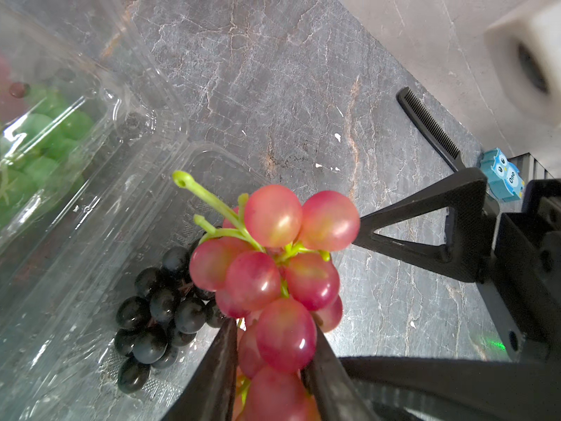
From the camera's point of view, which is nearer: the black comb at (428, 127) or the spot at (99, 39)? the spot at (99, 39)
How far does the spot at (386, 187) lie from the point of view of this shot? 11.3 inches
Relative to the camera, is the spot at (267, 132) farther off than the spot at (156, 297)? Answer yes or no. yes
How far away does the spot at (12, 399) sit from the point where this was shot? 5.2 inches
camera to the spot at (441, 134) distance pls 13.7 inches
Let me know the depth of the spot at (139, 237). 6.8 inches
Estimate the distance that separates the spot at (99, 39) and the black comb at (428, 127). 15.5 inches
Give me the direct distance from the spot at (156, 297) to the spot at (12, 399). 3.9 inches
